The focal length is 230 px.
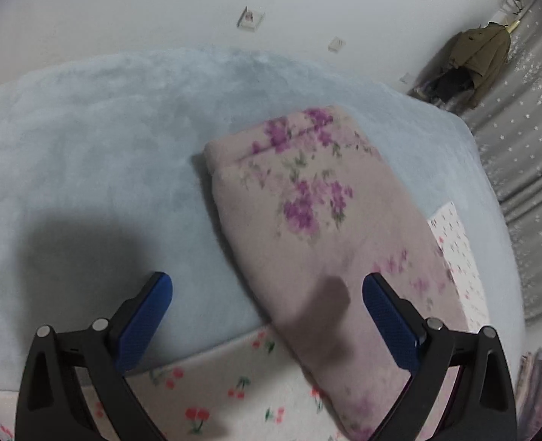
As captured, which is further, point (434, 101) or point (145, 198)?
point (434, 101)

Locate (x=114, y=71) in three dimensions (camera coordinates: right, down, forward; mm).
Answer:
(-120, -113, 120)

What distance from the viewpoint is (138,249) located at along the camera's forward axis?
3.72 inches

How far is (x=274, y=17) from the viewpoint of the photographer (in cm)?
65.3

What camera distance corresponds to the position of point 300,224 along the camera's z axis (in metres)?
0.124

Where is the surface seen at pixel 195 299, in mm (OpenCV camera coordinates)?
(-35, 37, 99)

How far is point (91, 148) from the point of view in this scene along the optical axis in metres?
0.097

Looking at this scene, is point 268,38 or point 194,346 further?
point 268,38

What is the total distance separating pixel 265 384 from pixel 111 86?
210 mm

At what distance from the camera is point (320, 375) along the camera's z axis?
0.352 ft

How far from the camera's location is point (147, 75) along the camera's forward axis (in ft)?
0.432

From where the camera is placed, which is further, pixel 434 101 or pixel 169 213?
pixel 434 101

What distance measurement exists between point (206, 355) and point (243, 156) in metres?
0.104

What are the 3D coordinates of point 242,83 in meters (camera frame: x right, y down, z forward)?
(-0.024, -0.115, 0.169)

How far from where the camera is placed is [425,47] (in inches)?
39.20

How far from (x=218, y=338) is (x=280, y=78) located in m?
0.221

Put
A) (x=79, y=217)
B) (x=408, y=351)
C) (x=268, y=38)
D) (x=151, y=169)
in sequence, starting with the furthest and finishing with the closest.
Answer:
(x=268, y=38), (x=151, y=169), (x=79, y=217), (x=408, y=351)

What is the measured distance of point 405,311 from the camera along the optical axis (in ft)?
0.244

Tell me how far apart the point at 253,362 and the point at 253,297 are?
0.113 feet

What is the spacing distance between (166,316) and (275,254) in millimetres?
60

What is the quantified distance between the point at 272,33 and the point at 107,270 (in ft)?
3.361

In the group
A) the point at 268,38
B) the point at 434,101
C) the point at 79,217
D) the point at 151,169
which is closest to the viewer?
the point at 79,217

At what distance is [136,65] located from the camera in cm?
13.1
